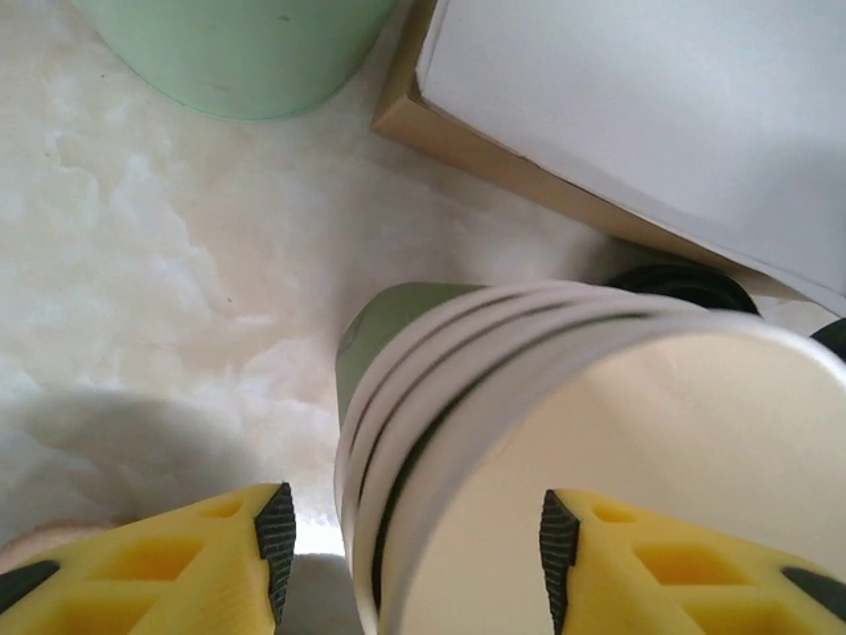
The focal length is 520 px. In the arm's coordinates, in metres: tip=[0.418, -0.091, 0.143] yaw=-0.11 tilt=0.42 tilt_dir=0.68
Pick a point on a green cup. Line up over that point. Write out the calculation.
Green cup: pixel (230, 58)
Going straight down, the gripper lands at: (323, 357)
Error right in the image ≈ -0.030 m
Error up in the image ≈ 0.091 m
Image right, in the arm's axes = (cos(yaw), sin(yaw)) = (cos(-0.11), sin(-0.11)) = (0.994, -0.110)
Image up, in the arm's axes = (-sin(yaw), cos(yaw)) = (0.110, 0.994)
Move = error right · image right + error up · image up = -0.030 · (0.994, -0.110) + 0.091 · (0.110, 0.994) = (-0.020, 0.094) m
Target = tip + move = (0.418, -0.091) + (-0.020, 0.094) = (0.398, 0.003) m
Length of the move = √((-0.020)² + 0.094²) = 0.096 m
Lined up before the move (within 0.02 m)? 0.096 ≥ 0.02, so no
